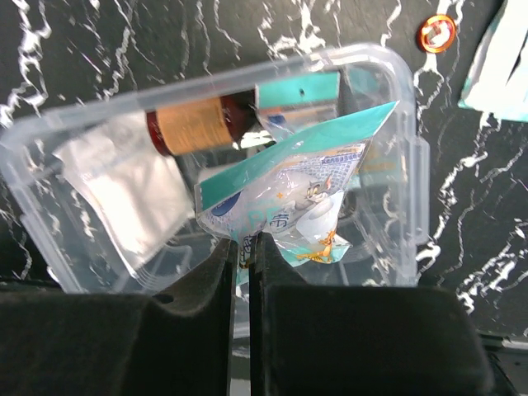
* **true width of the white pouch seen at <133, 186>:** 7.7 centimetres
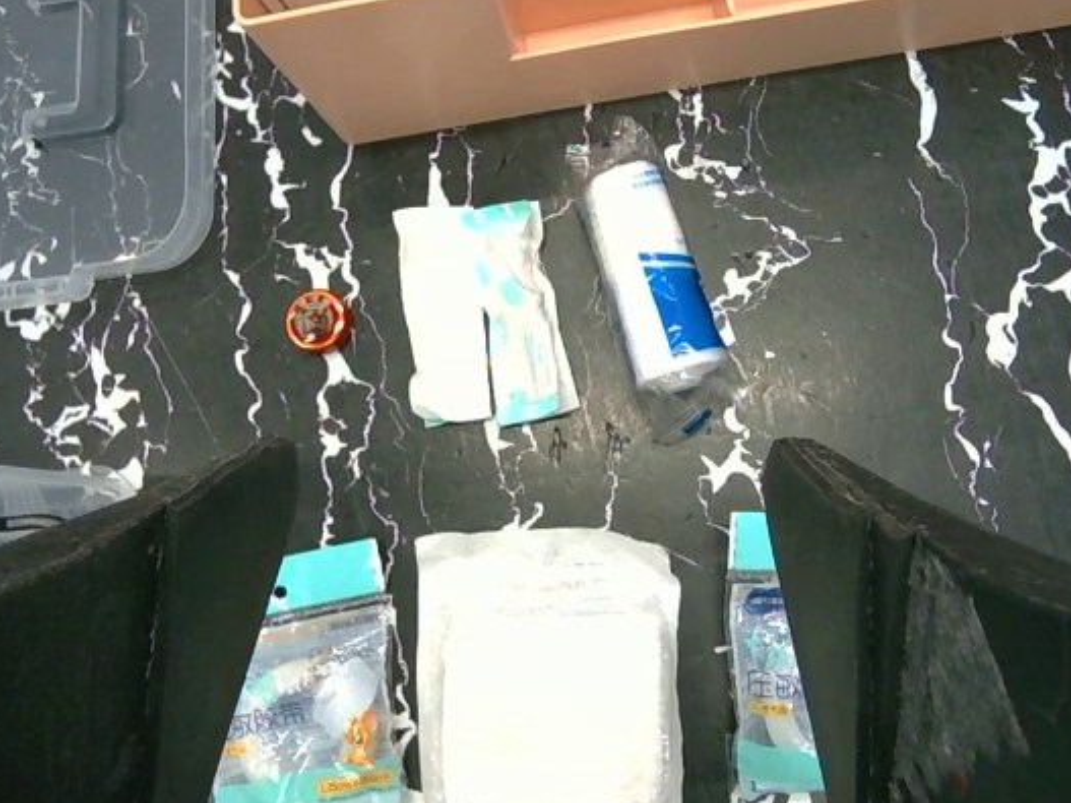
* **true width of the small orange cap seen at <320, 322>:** 2.6 centimetres
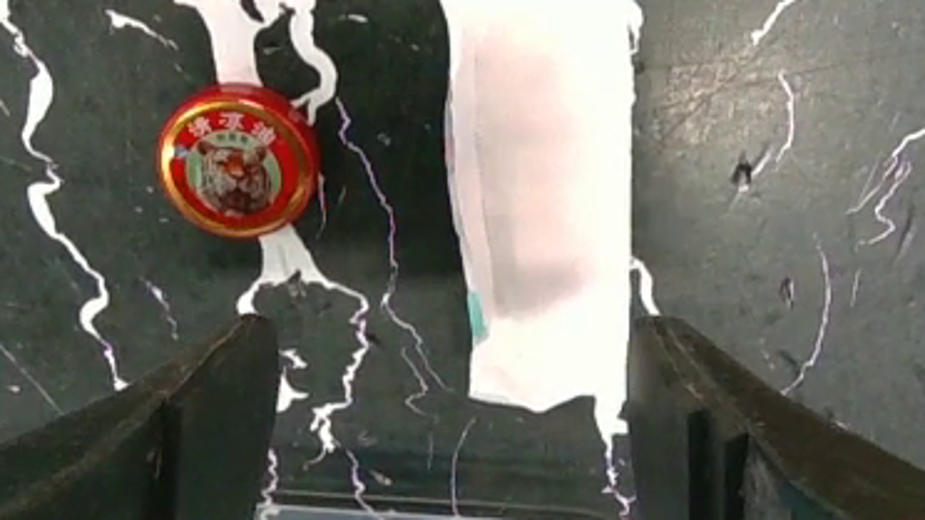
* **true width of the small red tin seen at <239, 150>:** 2.6 centimetres
